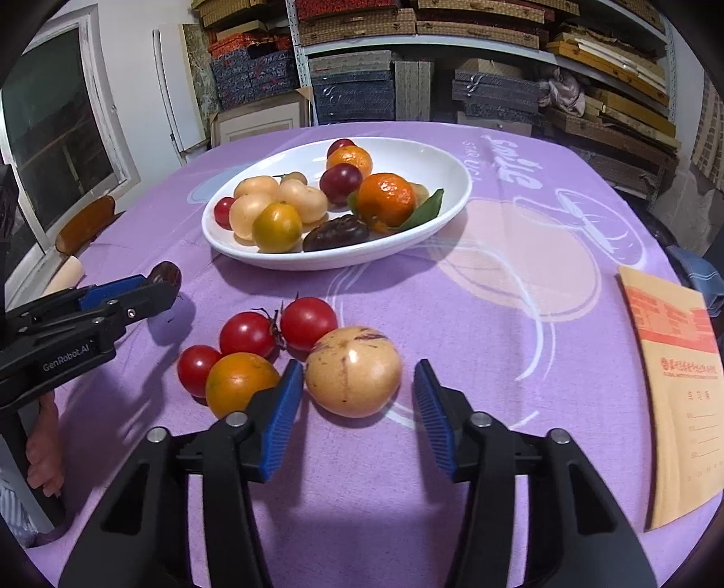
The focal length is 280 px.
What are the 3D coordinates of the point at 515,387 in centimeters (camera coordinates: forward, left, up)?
(12.7, -8.6, -4.8)

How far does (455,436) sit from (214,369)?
0.11 metres

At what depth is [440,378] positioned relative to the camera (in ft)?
0.45

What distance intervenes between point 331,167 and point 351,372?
0.20 meters

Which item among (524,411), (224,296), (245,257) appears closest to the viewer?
(524,411)

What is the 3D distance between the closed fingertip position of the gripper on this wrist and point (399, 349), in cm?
3.5

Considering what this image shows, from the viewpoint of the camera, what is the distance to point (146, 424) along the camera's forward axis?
0.13 metres

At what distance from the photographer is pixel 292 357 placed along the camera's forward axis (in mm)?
158

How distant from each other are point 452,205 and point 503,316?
0.09 meters

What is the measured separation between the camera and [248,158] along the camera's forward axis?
477 millimetres

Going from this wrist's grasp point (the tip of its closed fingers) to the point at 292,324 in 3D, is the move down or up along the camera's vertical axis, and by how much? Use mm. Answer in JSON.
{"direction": "up", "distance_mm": 23}

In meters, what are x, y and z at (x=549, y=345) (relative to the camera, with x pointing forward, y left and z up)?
(0.140, -0.119, -0.029)

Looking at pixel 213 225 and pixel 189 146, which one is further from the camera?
pixel 189 146

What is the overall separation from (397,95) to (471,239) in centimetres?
121.1

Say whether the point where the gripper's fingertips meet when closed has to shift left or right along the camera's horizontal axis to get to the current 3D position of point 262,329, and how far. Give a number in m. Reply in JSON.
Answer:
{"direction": "left", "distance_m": 0.052}

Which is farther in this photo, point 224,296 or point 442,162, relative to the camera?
point 442,162

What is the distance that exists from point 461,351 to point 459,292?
0.151 feet

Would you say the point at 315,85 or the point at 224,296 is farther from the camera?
the point at 315,85

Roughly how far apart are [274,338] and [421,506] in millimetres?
116

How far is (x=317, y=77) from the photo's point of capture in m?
1.03

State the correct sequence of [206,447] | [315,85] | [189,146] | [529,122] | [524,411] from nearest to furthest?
[206,447], [524,411], [529,122], [315,85], [189,146]

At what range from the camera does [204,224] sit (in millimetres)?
216

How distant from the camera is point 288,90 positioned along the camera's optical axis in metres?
1.14

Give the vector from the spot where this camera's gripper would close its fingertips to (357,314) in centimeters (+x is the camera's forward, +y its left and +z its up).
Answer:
(4.5, 0.1, 2.7)

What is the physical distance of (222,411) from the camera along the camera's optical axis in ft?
0.36

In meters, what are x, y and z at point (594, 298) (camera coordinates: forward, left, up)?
(0.158, -0.185, 0.000)

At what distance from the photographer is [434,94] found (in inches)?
40.71
